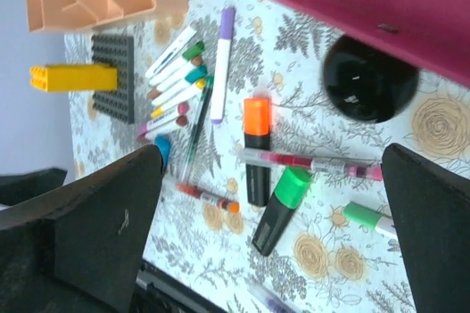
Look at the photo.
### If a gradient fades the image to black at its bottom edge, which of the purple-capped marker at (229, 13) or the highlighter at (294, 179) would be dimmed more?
the highlighter

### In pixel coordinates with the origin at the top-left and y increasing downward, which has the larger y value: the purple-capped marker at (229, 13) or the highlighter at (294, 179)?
the highlighter

